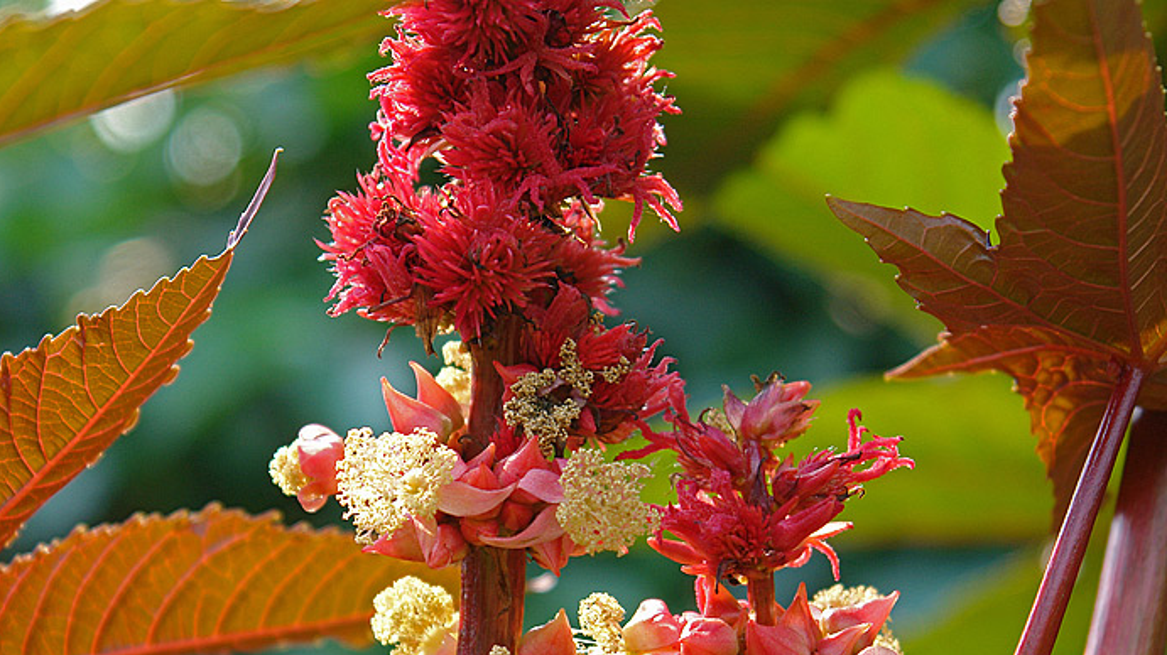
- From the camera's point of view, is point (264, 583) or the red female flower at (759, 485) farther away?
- Point (264, 583)
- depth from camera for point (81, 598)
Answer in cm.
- About 34.9 centimetres
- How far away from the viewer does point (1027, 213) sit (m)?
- About 0.282 metres
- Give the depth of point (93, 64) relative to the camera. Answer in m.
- About 0.343 metres
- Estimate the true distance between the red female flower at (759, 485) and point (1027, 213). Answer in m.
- About 0.055 metres
